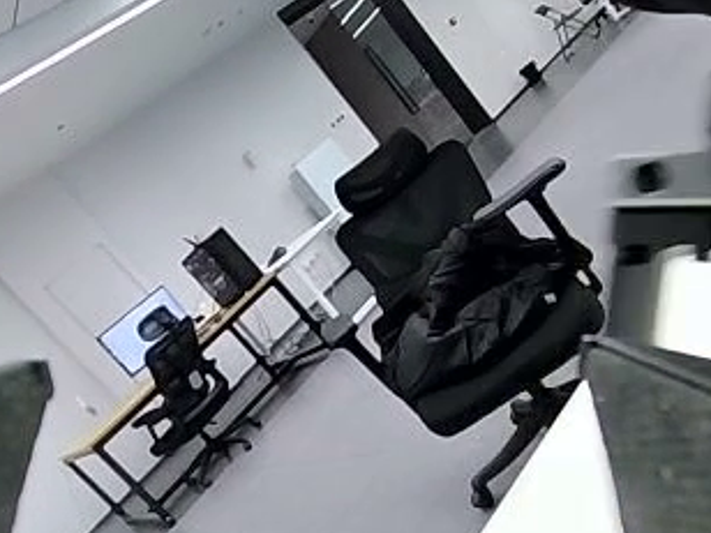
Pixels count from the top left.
What's the camera depth reading for the surface at <635, 483>? approximately 3.4 inches
What's the camera depth reading for the surface at <635, 407>? approximately 3.3 inches
What's the camera depth reading for the surface at <8, 455>? approximately 3.0 inches
What's the camera depth reading for the surface at <642, 363>? approximately 3.3 inches
How far off is the surface at <635, 483> from the surface at <642, 363>? approximately 0.6 inches
In the actual world, the surface at <635, 407> is how far from the surface at <8, 455>? approximately 2.9 inches
